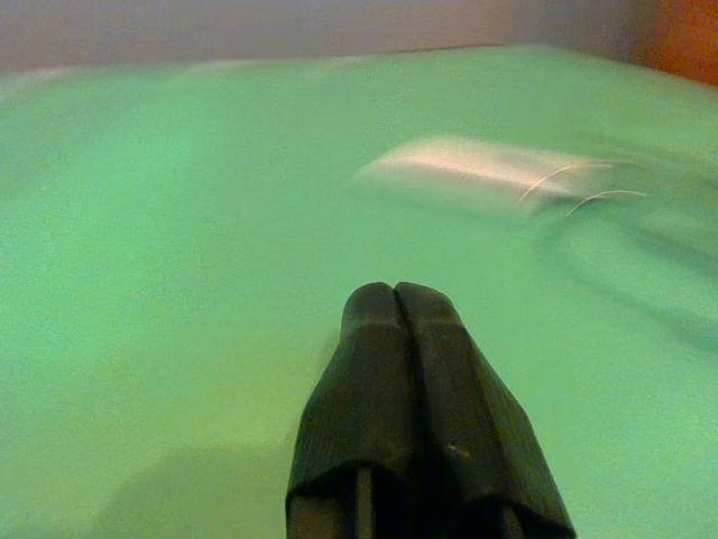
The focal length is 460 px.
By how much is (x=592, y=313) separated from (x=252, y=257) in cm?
14.2

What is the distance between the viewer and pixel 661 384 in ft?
0.484

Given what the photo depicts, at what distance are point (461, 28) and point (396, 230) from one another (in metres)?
0.772

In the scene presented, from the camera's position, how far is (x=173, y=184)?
0.890 ft

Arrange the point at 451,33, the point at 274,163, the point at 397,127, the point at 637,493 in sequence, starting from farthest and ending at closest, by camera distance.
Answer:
1. the point at 451,33
2. the point at 397,127
3. the point at 274,163
4. the point at 637,493

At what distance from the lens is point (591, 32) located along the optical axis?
0.878 m

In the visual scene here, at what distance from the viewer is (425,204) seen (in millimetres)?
242

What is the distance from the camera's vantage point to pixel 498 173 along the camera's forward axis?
0.885 feet

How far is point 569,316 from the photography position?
17.3 cm

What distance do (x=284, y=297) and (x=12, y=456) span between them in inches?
3.78

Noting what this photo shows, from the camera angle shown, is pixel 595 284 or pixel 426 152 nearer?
pixel 595 284

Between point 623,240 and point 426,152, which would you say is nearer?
point 623,240

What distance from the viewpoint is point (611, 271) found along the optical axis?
19.5 cm

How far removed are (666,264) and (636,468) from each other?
4.34 inches

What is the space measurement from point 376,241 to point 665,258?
12.9 cm

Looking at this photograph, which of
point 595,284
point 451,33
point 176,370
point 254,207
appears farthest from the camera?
point 451,33

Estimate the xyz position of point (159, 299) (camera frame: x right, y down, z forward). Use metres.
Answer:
(-0.082, 0.012, 0.183)

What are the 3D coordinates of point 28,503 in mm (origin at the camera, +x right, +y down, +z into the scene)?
(-88, 61, 119)

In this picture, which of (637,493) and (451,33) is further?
(451,33)

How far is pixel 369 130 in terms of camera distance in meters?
0.340

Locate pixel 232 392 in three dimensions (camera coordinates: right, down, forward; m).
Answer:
(-0.042, 0.039, 0.145)

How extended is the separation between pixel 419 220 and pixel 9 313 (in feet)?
0.590

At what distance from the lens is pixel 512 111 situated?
0.375 m
